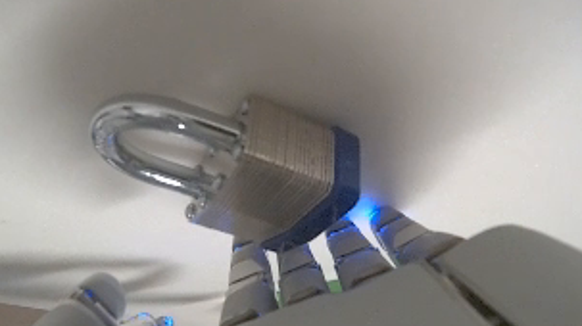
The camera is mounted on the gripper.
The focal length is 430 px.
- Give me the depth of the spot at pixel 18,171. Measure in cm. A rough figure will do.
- 15 cm
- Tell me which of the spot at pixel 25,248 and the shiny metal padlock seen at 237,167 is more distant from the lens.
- The spot at pixel 25,248
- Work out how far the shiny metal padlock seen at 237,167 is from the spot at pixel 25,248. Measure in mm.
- 184 mm
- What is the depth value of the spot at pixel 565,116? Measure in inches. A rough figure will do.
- 5 in
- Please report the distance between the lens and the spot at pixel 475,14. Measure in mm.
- 91 mm
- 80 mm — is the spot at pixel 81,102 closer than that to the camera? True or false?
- False
